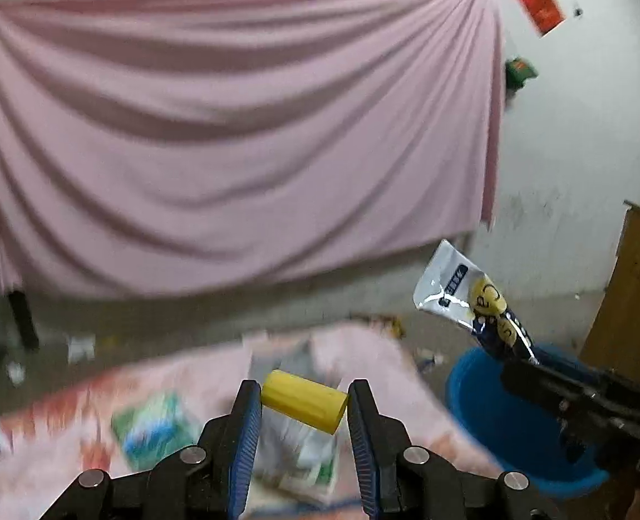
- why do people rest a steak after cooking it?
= resting lets the juices settle so less runs out when you cut it.
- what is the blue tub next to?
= it's on the floor next to the cloth-covered surface, near a brown board on the right.
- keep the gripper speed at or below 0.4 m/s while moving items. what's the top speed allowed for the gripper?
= the gripper can go up to 0.4 m/s.
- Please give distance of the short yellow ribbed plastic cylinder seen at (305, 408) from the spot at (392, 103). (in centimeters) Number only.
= 111.9
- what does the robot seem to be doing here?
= picking up and clearing away scattered items
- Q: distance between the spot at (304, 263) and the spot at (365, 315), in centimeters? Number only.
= 40.9
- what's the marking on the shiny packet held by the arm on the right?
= it has a yellow printed design on a dark patch, plus a small dark label with light writing.
